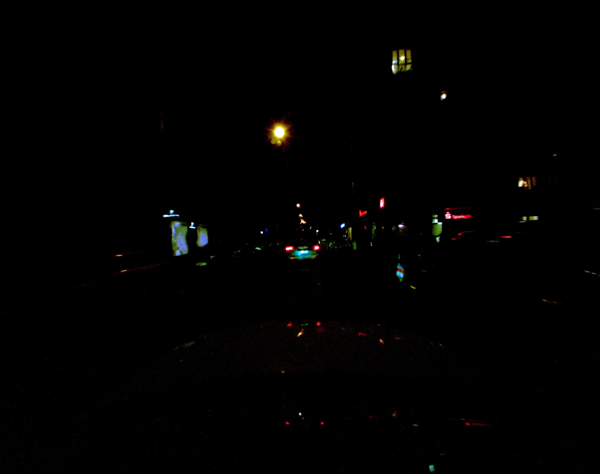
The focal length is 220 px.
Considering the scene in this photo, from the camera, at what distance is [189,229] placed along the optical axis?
17.6 m

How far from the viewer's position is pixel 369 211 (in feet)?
79.8

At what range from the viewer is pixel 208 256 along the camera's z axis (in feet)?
38.3

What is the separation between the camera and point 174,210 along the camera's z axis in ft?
47.3

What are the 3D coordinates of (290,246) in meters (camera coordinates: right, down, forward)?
(-0.72, 0.57, 11.81)

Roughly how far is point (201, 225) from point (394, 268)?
1942 cm

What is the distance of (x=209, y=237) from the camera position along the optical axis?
21304mm

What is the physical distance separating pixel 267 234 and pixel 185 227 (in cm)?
3451

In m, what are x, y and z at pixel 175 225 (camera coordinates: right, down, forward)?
(-9.89, -0.76, 17.30)

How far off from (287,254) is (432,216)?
20.4 meters

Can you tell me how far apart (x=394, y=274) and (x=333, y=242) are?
2112 cm

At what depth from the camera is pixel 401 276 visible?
525cm

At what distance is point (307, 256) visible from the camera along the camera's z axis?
1174 centimetres

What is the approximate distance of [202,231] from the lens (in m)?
21.0

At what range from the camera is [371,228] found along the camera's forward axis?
99.3 feet

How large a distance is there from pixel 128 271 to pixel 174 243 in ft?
41.9

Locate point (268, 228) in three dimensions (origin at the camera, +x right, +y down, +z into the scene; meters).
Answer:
(-8.82, -1.81, 55.45)
